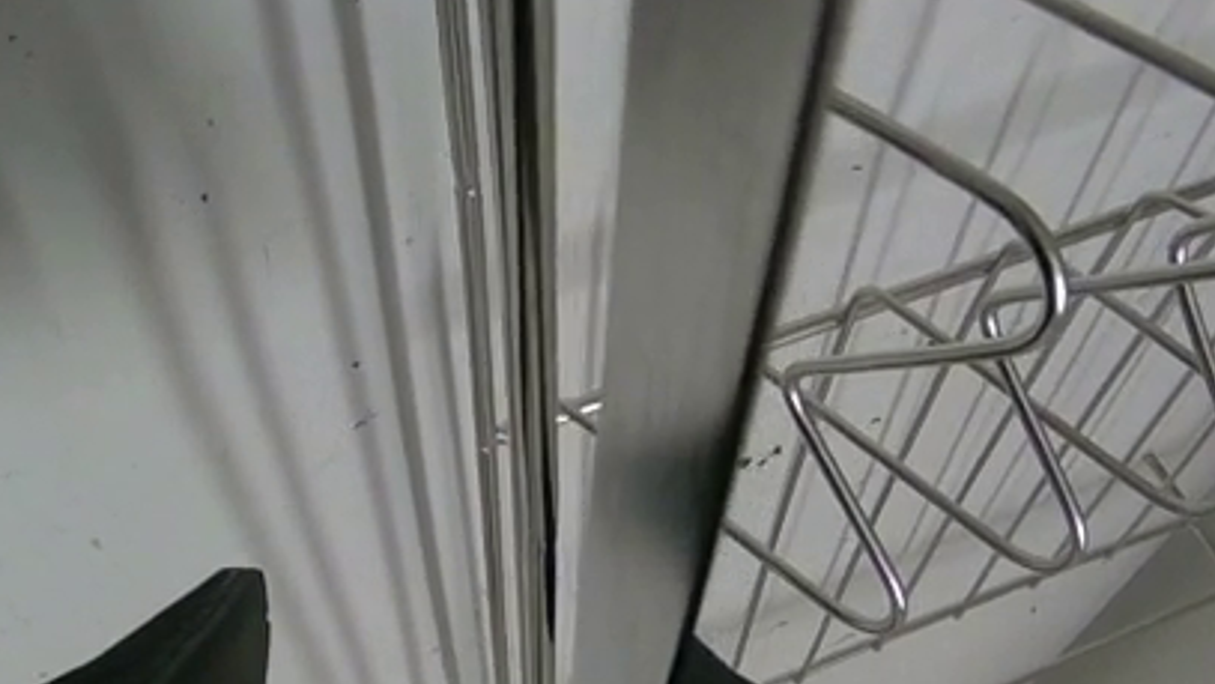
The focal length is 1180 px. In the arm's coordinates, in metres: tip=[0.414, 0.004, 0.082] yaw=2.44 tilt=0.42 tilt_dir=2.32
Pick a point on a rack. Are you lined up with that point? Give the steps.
Rack: at (1034, 410)
Spot straight below the gripper: (253, 241)
Offset right in the image ≈ 0.210 m
Offset up in the image ≈ -0.132 m
Image right, in the arm's axes = (cos(yaw), sin(yaw)) = (cos(2.44), sin(2.44)) = (-0.764, 0.645)
Image up, in the arm's axes = (-sin(yaw), cos(yaw)) = (-0.645, -0.764)
Move = offset right · image right + offset up · image up = 0.210 · (-0.764, 0.645) + (-0.132) · (-0.645, -0.764) = (-0.075, 0.236) m
Goal = tip + move = (0.414, 0.004) + (-0.075, 0.236) = (0.339, 0.240) m
Distance to move = √((-0.075)² + 0.236²) = 0.248 m
Lined up (within 0.02 m)? 0.248 ≥ 0.02, so no
